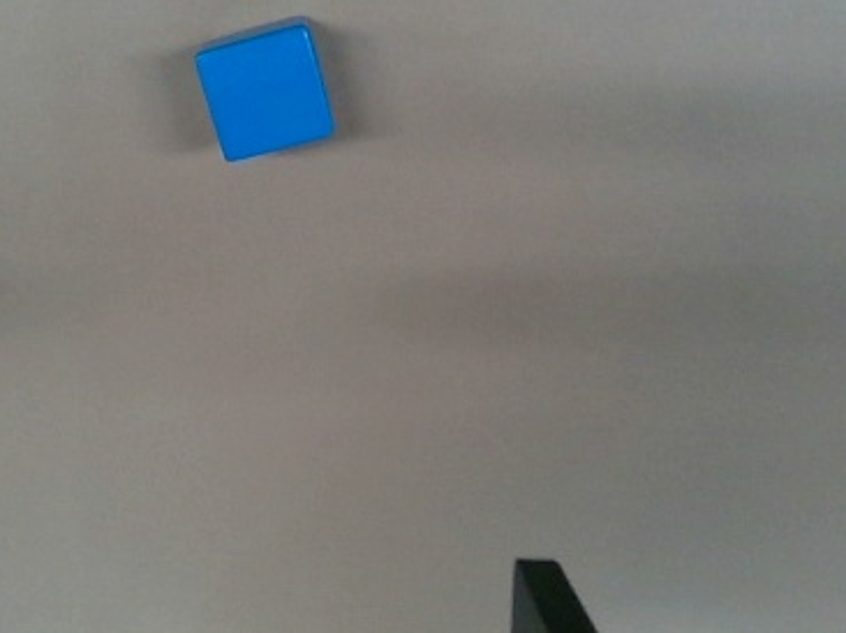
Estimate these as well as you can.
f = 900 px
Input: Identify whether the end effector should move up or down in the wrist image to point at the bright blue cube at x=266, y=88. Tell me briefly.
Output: That's a move up.
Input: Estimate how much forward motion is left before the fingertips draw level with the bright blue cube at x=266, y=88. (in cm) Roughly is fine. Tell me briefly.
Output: It's 23 cm.
